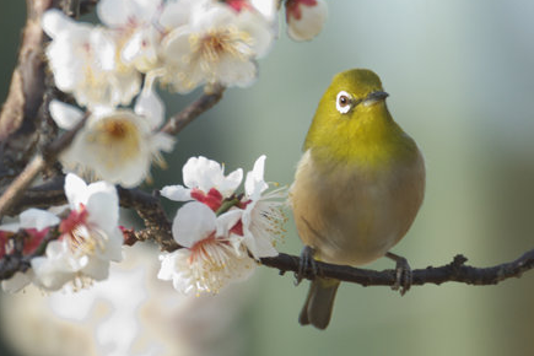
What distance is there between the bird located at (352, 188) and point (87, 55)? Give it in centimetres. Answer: Roughly 32.4 centimetres.
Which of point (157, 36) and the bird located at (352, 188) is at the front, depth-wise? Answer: Looks like point (157, 36).
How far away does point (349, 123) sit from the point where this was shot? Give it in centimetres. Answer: The depth is 58.3 centimetres.
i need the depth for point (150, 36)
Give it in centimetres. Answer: 26.4 centimetres.
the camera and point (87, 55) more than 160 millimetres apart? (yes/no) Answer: Yes.
